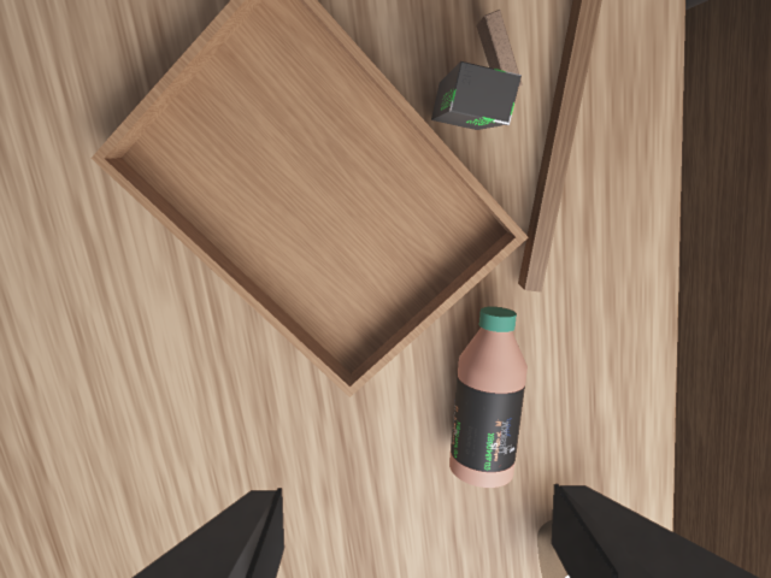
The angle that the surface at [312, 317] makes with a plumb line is 90°.
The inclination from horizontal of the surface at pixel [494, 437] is 2°.
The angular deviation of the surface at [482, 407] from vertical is 66°.
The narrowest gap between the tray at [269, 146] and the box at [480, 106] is 0.8 centimeters.
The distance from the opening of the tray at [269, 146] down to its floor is 2.8 centimeters.
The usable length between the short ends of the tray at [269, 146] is 26.3 centimeters.
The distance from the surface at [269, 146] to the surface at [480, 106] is 18.1 centimeters.
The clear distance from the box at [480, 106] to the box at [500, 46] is 0.8 centimeters.
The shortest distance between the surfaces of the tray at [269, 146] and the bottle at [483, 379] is 2.2 centimeters.
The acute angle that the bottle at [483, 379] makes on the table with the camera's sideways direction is 87°.
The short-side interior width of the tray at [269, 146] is 18.7 centimeters.
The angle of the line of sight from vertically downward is 15°.
